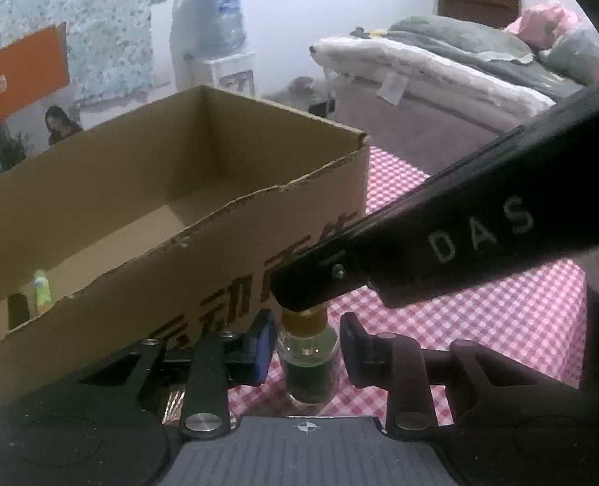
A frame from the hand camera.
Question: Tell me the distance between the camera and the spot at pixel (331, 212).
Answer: around 20.0 centimetres

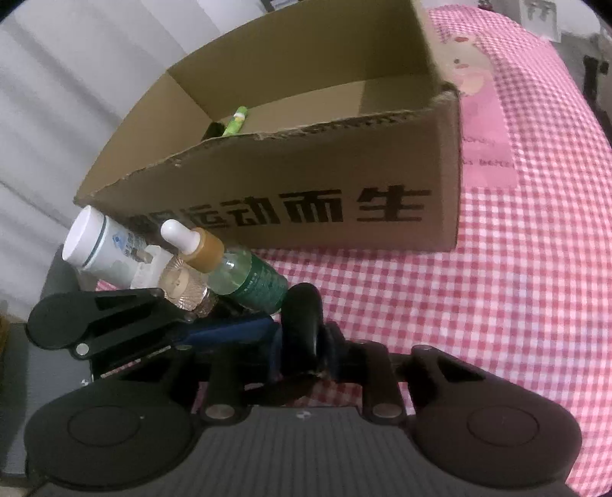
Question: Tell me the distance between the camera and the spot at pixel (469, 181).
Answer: around 14.6 centimetres

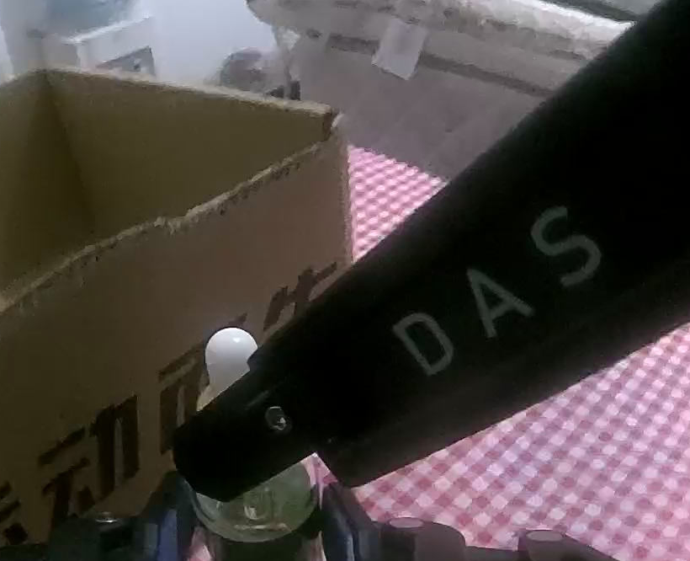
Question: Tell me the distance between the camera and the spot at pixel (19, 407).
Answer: around 12.9 centimetres

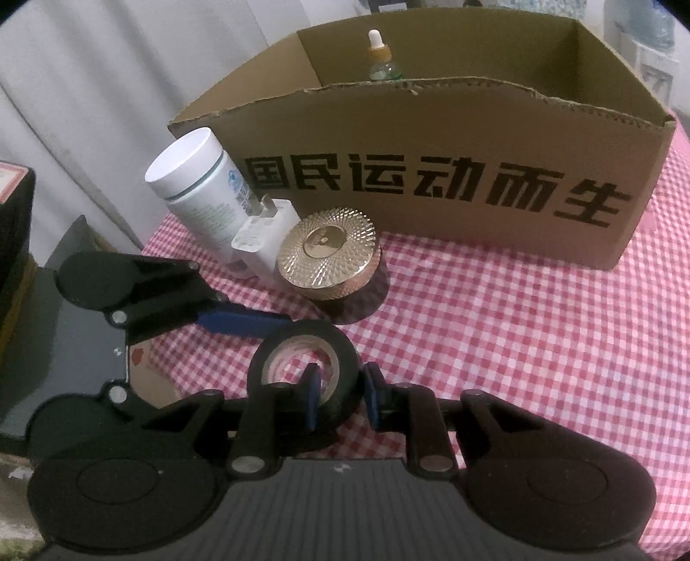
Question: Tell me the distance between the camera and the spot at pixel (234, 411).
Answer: around 8.5 centimetres

